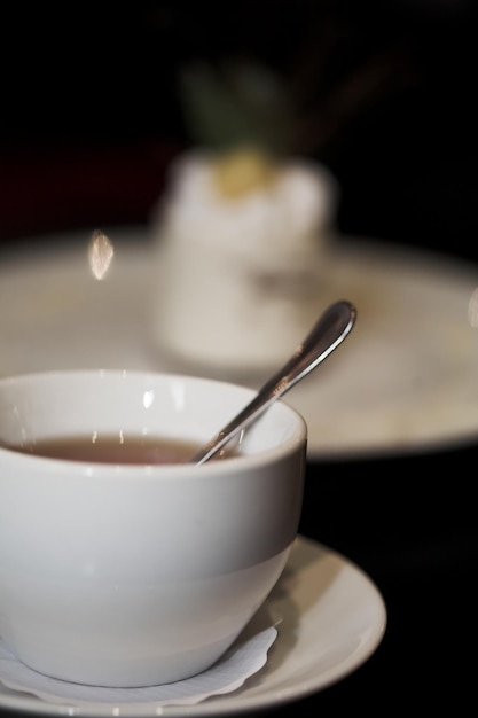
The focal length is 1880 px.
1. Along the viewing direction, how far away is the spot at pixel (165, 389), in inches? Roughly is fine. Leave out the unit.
19
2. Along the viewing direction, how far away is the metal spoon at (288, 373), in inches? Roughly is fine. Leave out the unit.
19
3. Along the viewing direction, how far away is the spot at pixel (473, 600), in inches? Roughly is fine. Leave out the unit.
23
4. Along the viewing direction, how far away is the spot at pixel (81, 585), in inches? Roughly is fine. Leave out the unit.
17
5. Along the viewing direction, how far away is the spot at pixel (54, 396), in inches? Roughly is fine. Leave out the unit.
19
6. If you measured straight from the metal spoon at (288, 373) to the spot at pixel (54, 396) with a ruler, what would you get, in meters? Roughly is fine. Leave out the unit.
0.06
